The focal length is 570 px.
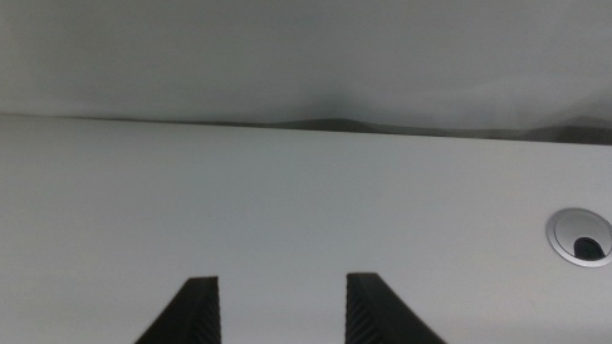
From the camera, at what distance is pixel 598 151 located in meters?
0.539

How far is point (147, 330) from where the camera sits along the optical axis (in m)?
0.088

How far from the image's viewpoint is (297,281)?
46.7cm

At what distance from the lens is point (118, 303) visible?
45.8cm

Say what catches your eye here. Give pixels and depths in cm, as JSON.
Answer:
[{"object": "round metal grommet", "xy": [583, 237], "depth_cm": 48.8}]

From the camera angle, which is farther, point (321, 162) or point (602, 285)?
point (321, 162)

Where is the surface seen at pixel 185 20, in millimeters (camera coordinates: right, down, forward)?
(-100, -126, 467)

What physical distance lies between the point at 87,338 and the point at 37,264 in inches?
3.47

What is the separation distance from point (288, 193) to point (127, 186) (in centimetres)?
15.3

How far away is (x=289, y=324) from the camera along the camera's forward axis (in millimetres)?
445

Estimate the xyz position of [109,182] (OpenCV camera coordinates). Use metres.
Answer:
(-0.186, 0.010, 0.528)

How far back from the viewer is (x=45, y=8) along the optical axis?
17.57 inches

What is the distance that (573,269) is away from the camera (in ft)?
1.547

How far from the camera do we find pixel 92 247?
48.8 cm

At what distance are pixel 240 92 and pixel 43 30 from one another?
0.182 meters

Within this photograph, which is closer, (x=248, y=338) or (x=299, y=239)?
(x=248, y=338)

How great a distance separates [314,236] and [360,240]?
0.038m

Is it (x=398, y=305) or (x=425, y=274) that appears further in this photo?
(x=425, y=274)
